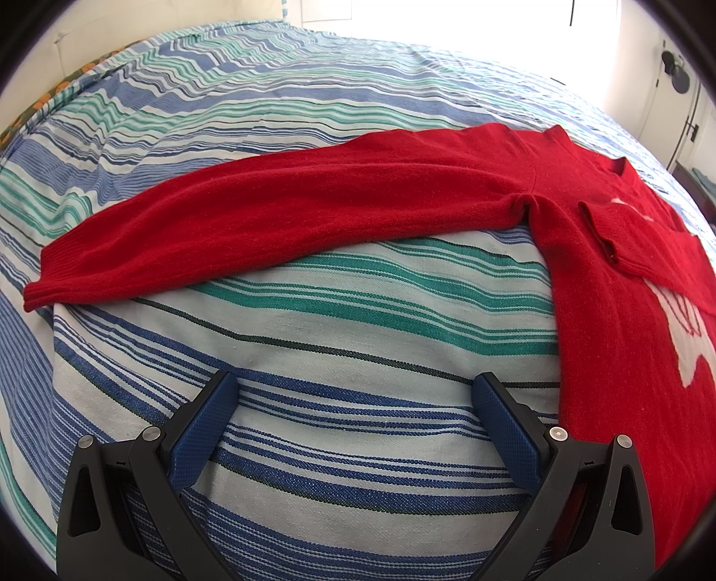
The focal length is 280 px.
Operator: Which has the lower depth value, the bed at pixel [313, 340] or the spot at pixel [456, 212]?
Robot: The bed at pixel [313, 340]
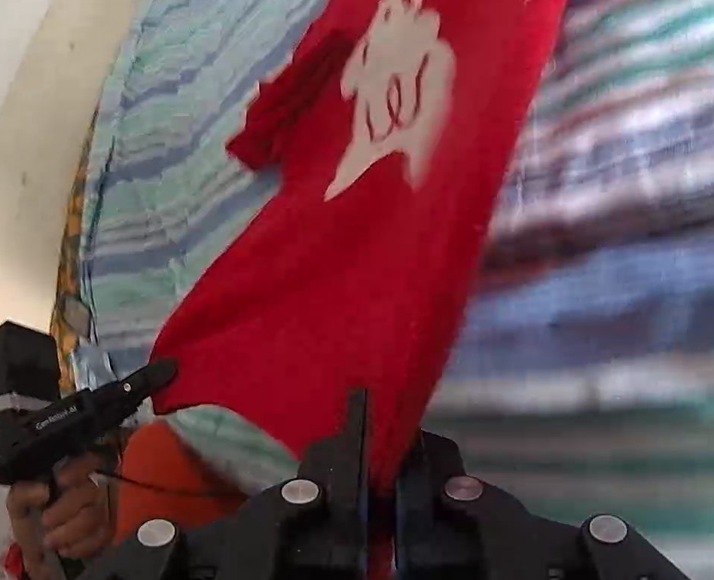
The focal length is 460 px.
Operator: Which has the lower depth value, the spot at pixel [74, 430] or the spot at pixel [380, 14]?
Robot: The spot at pixel [74, 430]
